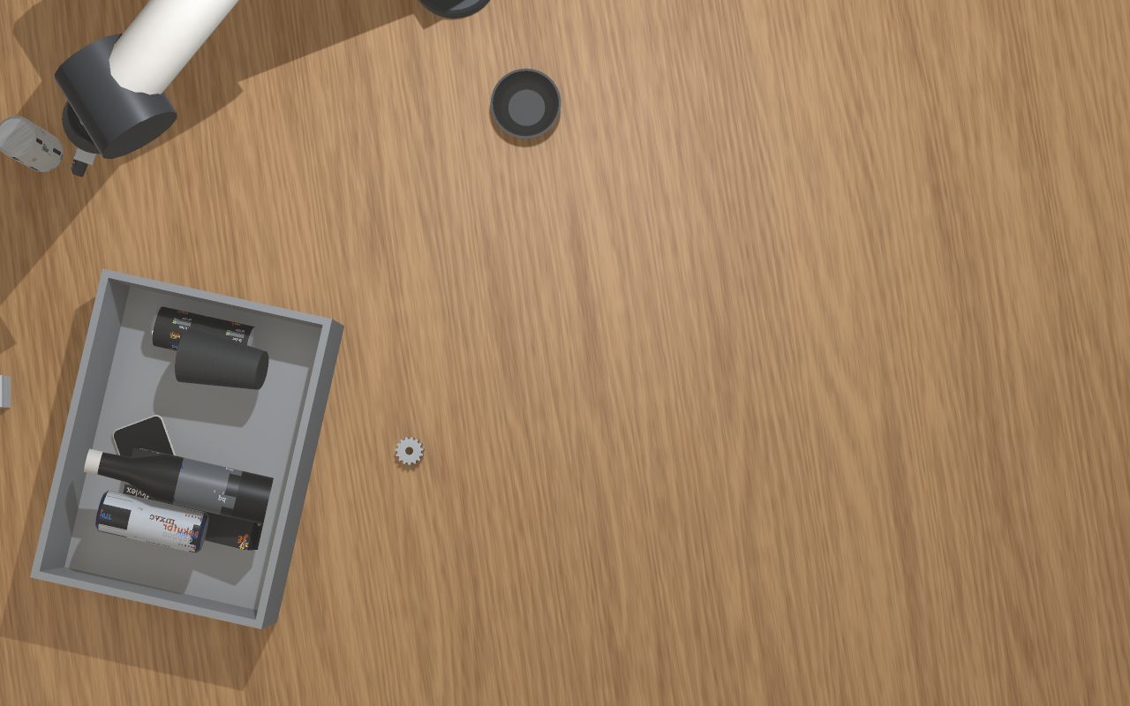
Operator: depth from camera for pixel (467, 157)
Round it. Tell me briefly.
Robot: 2.6 m or so.
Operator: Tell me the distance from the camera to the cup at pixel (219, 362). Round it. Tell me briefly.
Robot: It's 2.5 m away.
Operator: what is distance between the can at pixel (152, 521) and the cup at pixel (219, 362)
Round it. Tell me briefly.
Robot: Close to 0.2 m.
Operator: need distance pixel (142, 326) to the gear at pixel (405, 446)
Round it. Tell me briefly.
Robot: Looks like 0.4 m.
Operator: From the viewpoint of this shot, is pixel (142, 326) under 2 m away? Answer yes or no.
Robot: no
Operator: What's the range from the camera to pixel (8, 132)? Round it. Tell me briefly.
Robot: Its depth is about 2.5 m.
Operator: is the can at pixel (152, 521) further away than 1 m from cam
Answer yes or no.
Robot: yes
